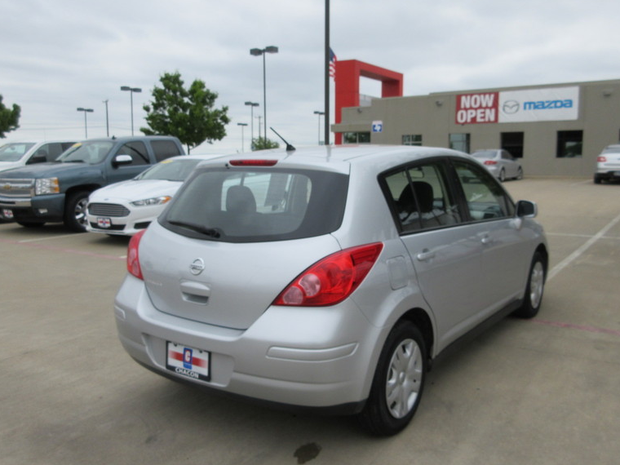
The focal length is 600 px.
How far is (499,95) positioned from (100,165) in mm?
25837

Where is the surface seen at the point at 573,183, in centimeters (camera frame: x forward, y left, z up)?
(2507, -1110, 204)

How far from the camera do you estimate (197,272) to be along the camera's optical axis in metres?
3.19

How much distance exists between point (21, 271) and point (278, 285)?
6294 millimetres

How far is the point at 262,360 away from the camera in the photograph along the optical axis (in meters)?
2.91

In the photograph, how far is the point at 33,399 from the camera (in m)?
3.88

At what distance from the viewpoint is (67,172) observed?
1155 cm

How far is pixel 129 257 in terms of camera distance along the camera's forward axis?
3.82 metres

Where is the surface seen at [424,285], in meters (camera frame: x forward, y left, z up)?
(3.46, -0.66, -0.30)

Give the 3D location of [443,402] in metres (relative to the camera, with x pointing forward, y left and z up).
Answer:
(3.76, -0.84, -1.07)

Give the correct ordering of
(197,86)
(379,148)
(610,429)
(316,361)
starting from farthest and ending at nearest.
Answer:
1. (197,86)
2. (379,148)
3. (610,429)
4. (316,361)

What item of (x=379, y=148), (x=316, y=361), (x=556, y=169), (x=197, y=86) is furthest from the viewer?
(x=197, y=86)

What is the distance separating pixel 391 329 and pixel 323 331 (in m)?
0.51

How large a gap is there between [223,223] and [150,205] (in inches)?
276

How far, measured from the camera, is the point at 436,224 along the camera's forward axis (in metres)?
3.79

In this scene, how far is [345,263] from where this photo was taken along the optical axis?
2.97 meters

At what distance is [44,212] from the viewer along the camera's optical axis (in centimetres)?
1128

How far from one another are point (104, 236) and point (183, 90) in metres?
33.0

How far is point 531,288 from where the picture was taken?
5.42 meters

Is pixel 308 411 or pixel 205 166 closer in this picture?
pixel 308 411

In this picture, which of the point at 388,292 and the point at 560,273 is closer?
the point at 388,292

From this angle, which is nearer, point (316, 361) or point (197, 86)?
point (316, 361)

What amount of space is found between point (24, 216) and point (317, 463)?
10.1 metres
